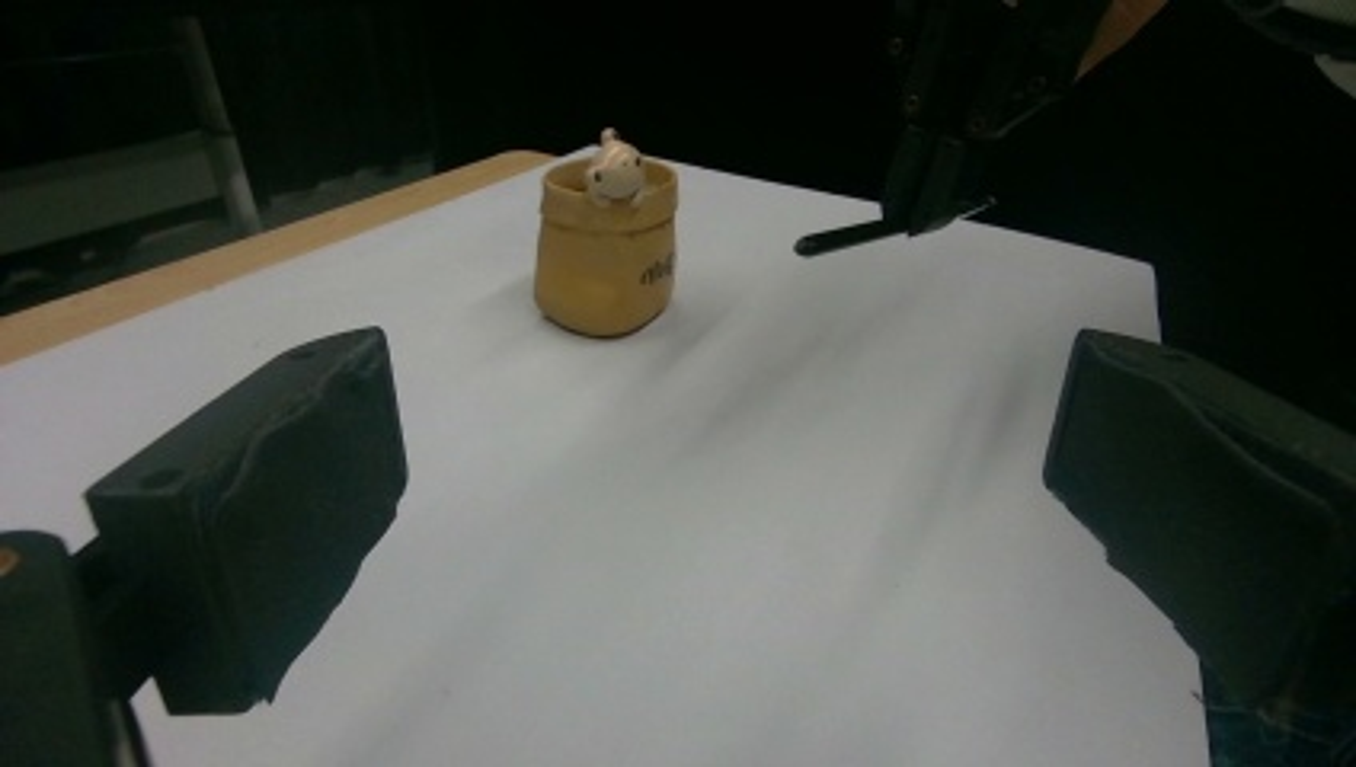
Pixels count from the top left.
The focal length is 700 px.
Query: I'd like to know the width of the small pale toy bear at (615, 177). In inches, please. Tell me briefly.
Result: That'd be about 1.0 in.
